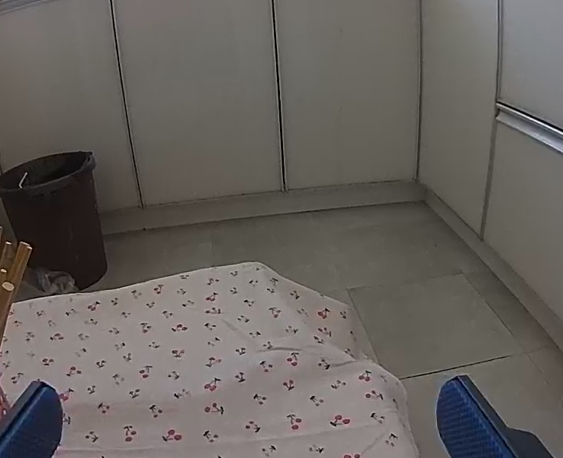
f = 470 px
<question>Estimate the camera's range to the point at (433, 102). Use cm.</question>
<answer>119.0 cm</answer>
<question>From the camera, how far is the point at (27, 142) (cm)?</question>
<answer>114.1 cm</answer>
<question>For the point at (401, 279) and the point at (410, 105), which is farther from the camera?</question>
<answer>the point at (410, 105)</answer>
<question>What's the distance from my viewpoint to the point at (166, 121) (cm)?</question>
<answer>118.6 cm</answer>
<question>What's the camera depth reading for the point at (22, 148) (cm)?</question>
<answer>114.5 cm</answer>
